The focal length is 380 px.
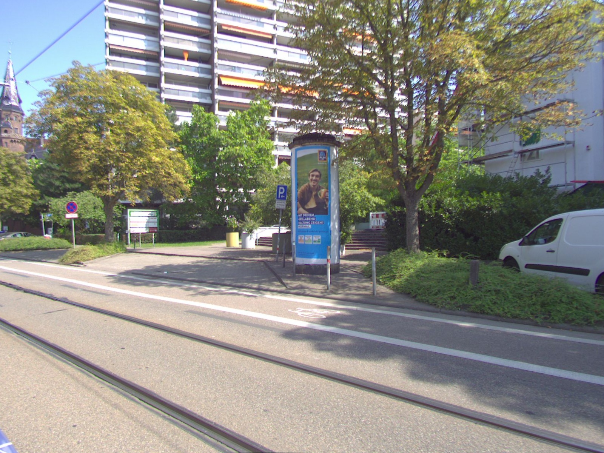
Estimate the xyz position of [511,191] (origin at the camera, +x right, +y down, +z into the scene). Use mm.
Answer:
(8190, -1341, 15494)

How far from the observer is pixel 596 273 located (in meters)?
7.20

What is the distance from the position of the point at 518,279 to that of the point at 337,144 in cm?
648

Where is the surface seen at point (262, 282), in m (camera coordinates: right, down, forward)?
(-1.15, 1.56, 10.79)

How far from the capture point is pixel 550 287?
257 inches

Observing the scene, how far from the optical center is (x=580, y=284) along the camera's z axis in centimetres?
653

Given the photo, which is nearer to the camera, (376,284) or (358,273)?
(376,284)

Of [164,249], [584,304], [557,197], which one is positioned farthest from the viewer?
[164,249]

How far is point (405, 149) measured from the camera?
10.1m

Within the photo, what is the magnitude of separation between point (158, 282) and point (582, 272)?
10371 mm

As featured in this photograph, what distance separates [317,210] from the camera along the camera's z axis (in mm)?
11393

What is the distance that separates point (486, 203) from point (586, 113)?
5.16 metres

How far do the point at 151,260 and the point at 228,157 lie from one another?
43.0 ft

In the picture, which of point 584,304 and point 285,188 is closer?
point 584,304

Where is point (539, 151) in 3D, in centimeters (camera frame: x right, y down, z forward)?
(1256, -387, 2109)

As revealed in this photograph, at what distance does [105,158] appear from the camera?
64.4 ft

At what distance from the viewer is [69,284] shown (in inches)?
410

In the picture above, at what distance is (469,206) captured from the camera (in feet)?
45.5

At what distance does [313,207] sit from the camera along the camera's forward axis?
448 inches

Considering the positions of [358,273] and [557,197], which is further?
[557,197]

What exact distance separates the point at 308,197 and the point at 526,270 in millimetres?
5745

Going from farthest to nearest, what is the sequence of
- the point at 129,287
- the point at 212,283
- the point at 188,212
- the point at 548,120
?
the point at 188,212 → the point at 212,283 → the point at 129,287 → the point at 548,120

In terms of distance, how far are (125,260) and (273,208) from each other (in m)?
8.54
